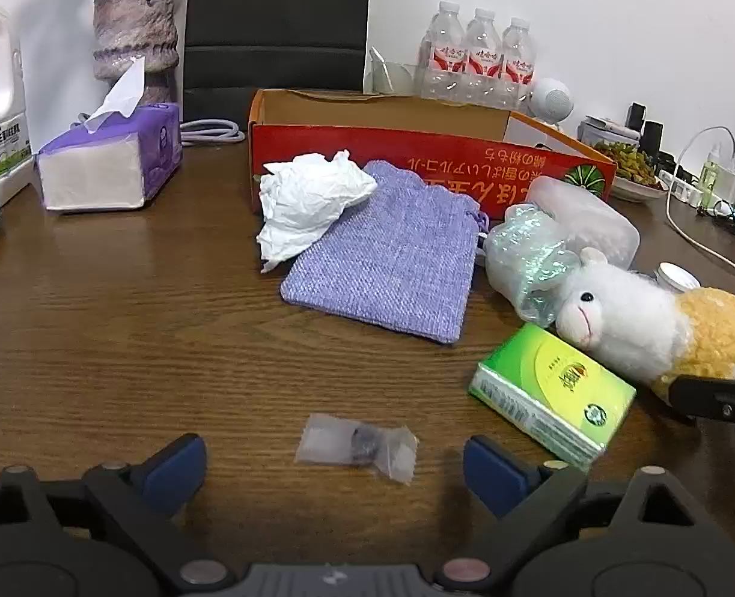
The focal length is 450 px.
**Question:** What's the distance between the green tissue pack at pixel [552, 394] and the wooden worktop at pixel [68, 337]?
**Answer:** 23.5 centimeters

**Question:** Which is the more faraway one, the red cardboard box at pixel [417, 160] or the purple knitted pouch at pixel [393, 253]?
**Answer:** the red cardboard box

**Question:** What's the depth to the crumpled white tissue at pixel [309, 202]?
**Answer:** 24.3 centimeters

**Question:** Which one is closer to the lens, the green tissue pack at pixel [552, 394] or pixel [216, 309], in this image?
**Answer:** the green tissue pack at pixel [552, 394]

**Question:** Work out how far pixel [485, 545] is from the camera's viewpoint.
**Answer:** 6.6 centimeters

**Question:** The wooden worktop at pixel [68, 337] or pixel [419, 140]: which one is nearer the camera?
**Answer:** the wooden worktop at pixel [68, 337]

**Question:** For this image, determine the depth of pixel [21, 179].
**Answer:** 36.8 centimeters

